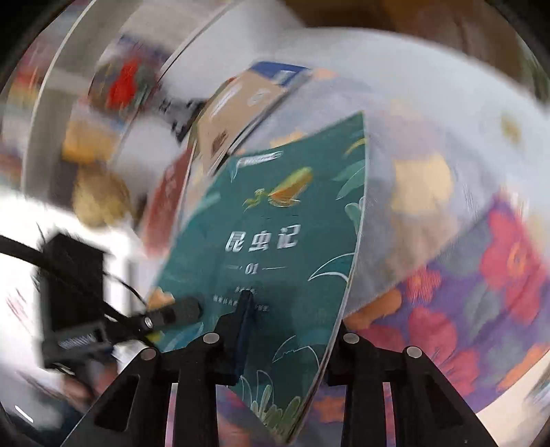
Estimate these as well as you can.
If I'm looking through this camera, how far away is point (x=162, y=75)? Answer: 0.393 metres or so.
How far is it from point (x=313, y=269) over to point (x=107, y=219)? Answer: Just about 0.640 metres.
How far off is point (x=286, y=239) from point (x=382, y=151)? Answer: Around 0.103 metres.
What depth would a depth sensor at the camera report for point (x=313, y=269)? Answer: It's about 0.105 metres away.
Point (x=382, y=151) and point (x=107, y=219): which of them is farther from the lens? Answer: Point (x=107, y=219) is further away.
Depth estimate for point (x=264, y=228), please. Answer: Somewhere near 0.142 metres.
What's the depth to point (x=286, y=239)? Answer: Close to 0.126 metres.
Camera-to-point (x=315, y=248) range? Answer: About 0.110 metres.
